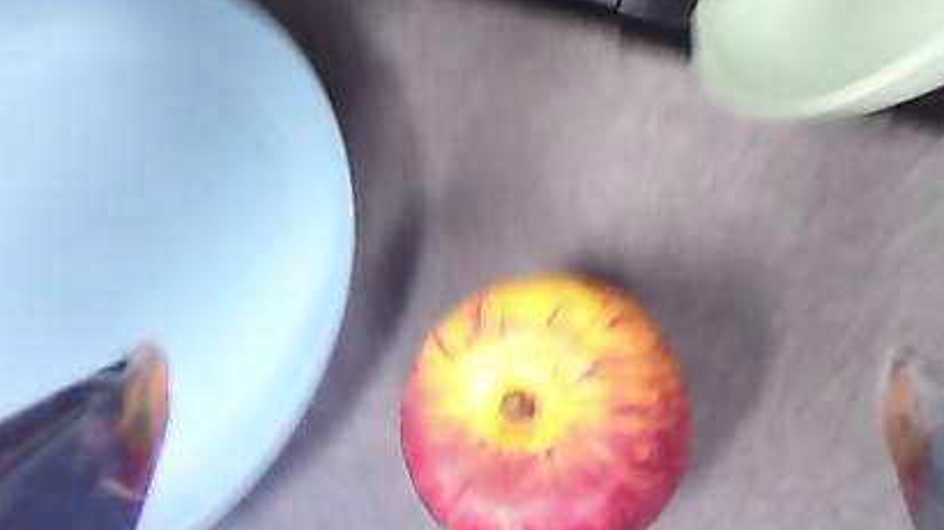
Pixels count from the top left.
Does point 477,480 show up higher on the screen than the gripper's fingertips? no
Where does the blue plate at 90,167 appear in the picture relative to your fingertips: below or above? above
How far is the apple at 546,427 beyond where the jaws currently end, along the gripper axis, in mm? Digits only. 84
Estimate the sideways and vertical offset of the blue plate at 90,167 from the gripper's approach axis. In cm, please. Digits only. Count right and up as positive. [-14.5, -4.9]
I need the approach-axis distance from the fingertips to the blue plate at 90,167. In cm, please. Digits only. 20.8
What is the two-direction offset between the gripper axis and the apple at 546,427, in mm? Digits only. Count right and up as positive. [4, -66]
